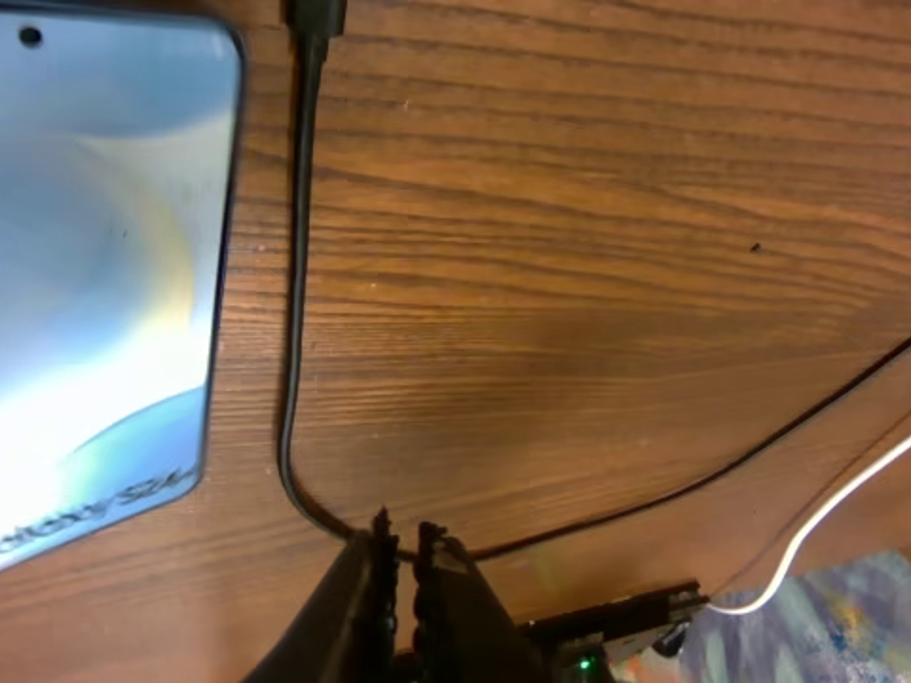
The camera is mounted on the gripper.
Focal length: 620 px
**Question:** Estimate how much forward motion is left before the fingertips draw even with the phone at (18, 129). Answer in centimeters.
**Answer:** 4.8

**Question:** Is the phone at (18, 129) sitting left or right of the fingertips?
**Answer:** left

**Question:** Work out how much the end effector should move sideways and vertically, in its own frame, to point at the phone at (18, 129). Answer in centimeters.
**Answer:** 7.2 to the left; 5.8 up

